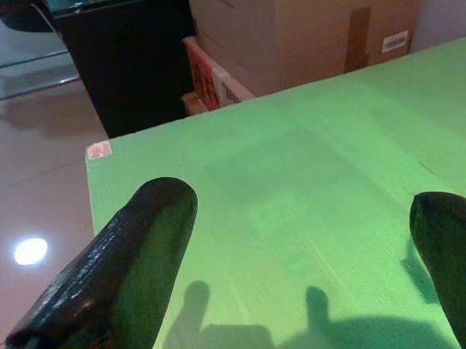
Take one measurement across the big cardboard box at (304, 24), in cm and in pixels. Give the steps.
Actual size ≈ 42.5 cm
Edges: (196, 24), (414, 24)
Size in pixels = 414 − 196 = 218 px
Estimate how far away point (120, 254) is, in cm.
6.4
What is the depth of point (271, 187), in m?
0.31
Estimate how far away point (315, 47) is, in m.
0.53
